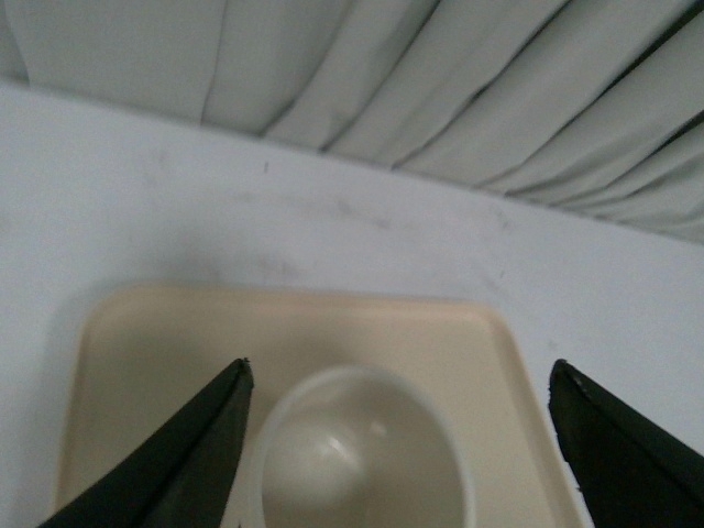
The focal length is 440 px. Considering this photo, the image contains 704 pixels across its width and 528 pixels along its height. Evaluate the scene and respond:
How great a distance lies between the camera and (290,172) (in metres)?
0.36

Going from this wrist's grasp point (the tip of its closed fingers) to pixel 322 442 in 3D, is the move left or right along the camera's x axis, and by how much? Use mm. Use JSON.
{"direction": "left", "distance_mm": 25}

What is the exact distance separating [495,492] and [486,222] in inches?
9.93

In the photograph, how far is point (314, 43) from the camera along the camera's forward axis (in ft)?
0.93

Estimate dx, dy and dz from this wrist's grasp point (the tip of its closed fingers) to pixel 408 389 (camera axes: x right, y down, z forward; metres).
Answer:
(0.016, 0.031, 0.093)

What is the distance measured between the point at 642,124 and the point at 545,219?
0.14 metres

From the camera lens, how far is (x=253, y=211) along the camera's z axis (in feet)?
1.06

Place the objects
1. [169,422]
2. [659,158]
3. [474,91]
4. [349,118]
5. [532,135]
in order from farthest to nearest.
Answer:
1. [659,158]
2. [532,135]
3. [349,118]
4. [474,91]
5. [169,422]

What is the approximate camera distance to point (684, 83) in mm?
326

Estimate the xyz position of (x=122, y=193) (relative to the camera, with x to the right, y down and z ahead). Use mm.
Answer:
(-150, -51, 285)

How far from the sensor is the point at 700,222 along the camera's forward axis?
1.849 ft

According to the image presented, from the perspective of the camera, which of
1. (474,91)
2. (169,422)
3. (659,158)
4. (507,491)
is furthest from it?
(659,158)

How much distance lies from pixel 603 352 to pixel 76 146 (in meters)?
0.47

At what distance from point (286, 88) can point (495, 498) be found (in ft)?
1.03

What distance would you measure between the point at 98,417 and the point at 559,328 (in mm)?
369

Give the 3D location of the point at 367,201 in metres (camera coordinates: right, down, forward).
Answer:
(0.014, -0.060, 0.382)

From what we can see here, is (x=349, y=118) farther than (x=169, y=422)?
Yes

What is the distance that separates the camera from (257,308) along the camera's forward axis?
11.04 inches

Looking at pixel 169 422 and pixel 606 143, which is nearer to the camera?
pixel 169 422

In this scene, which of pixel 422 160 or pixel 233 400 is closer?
pixel 233 400

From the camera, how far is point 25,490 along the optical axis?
0.616ft

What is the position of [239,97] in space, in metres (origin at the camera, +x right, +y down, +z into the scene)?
(-0.081, -0.126, 0.317)

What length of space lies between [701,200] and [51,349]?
63.9cm

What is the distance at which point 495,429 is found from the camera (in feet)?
1.02

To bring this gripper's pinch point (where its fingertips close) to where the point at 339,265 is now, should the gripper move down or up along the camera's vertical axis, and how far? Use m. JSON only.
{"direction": "up", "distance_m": 0.025}

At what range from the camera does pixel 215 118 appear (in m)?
0.34

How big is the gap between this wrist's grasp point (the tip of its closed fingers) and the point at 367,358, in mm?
198
